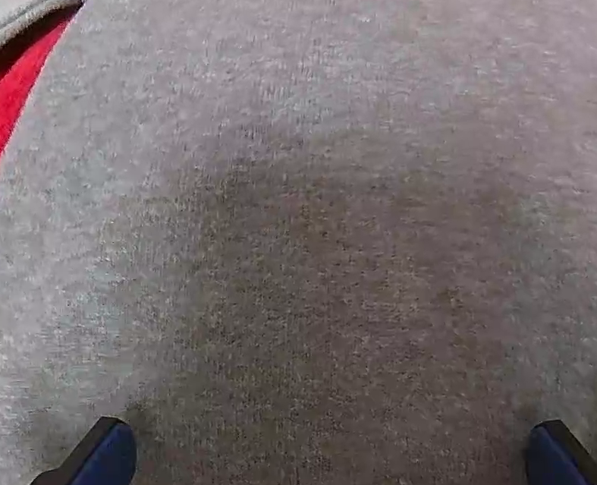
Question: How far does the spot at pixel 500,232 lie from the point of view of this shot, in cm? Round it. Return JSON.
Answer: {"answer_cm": 12}

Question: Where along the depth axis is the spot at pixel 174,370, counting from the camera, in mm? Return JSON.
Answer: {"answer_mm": 114}

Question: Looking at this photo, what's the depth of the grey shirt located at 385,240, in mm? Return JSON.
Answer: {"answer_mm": 122}

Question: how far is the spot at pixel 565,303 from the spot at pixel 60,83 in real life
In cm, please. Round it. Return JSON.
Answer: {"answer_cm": 19}

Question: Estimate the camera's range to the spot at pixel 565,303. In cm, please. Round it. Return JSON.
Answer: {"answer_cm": 11}

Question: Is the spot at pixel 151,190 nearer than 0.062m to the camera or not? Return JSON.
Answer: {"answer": false}

